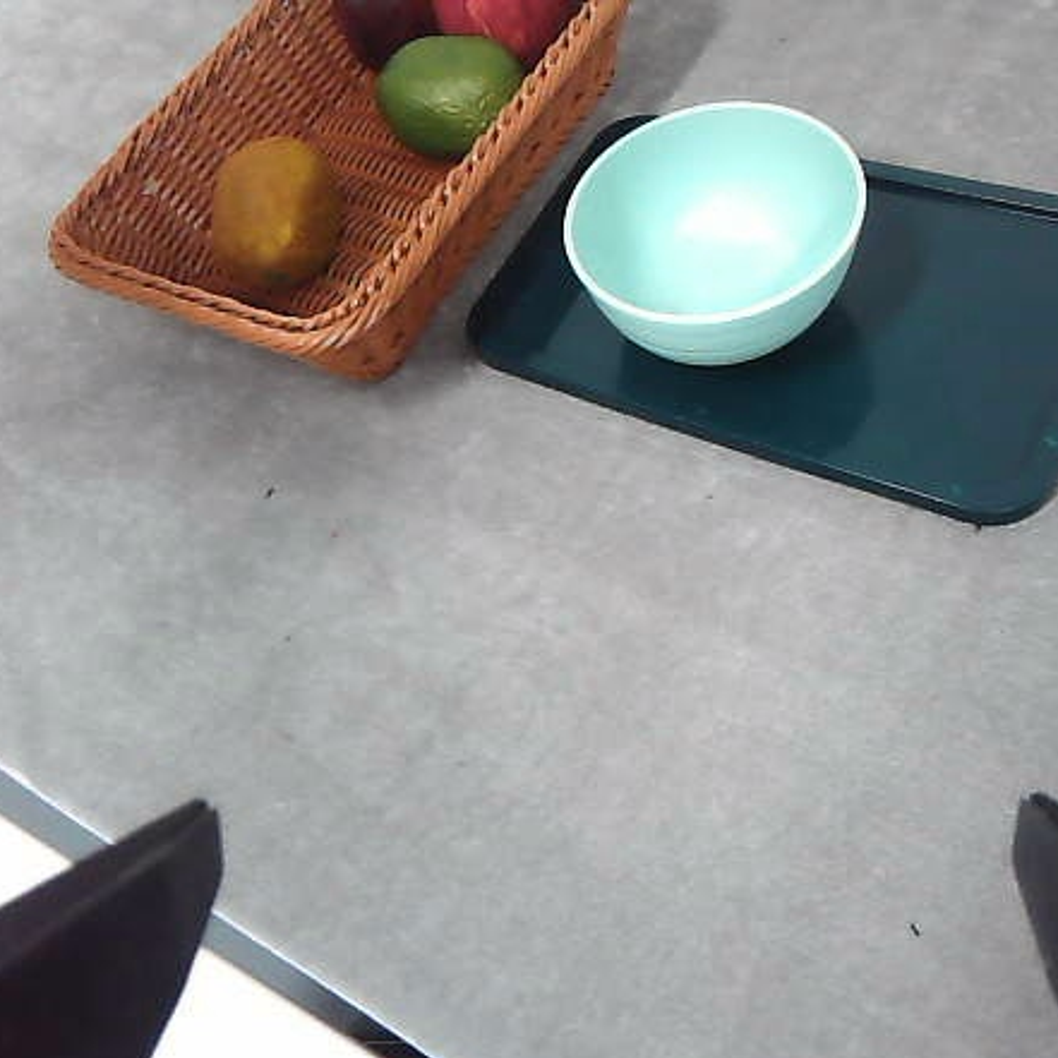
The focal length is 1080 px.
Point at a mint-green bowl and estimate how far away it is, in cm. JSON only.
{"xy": [716, 229], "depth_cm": 47.7}
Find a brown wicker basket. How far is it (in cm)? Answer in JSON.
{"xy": [193, 253], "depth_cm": 55.0}
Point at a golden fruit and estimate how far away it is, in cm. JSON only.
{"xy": [279, 209], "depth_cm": 49.2}
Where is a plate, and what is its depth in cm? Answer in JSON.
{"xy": [982, 337], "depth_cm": 44.2}
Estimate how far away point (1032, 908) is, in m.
0.118
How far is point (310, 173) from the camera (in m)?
0.502
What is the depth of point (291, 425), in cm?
49.8
